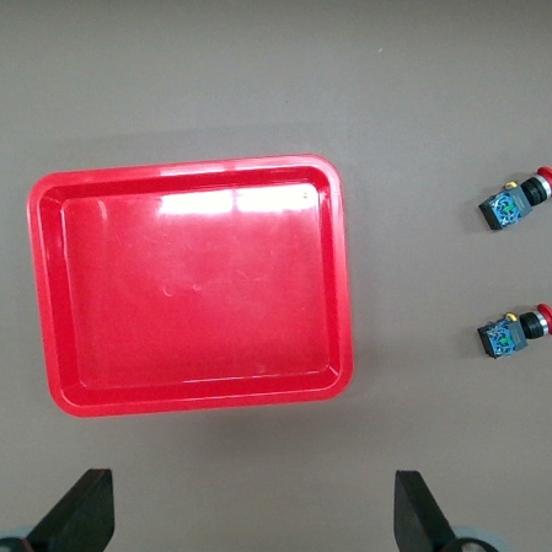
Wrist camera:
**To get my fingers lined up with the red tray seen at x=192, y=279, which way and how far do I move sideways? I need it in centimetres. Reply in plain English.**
The off-center distance of the red tray from the gripper centerline is 9.5 cm left.

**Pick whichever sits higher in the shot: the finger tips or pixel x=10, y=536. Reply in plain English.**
The finger tips are higher in the shot.

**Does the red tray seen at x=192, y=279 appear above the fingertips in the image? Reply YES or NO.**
YES.

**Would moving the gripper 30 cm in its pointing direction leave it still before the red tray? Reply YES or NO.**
YES.

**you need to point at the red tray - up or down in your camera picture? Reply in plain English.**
To point straight at the red tray, the robot's hand shifts in its camera picture up.

